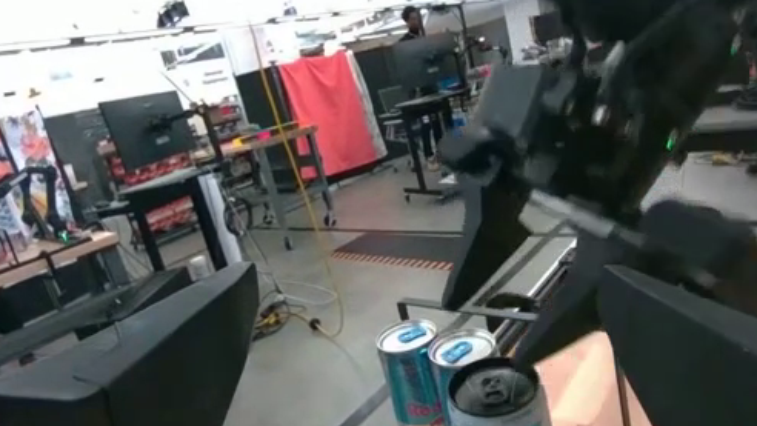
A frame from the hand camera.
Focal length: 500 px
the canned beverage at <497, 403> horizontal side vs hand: right
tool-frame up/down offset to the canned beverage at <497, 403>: down: 0.158 m
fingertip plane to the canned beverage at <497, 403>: 0.137 m
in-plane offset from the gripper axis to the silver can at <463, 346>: right: 0.048 m; down: 0.176 m
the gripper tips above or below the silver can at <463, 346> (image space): above
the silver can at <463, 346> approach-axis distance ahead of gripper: 0.216 m
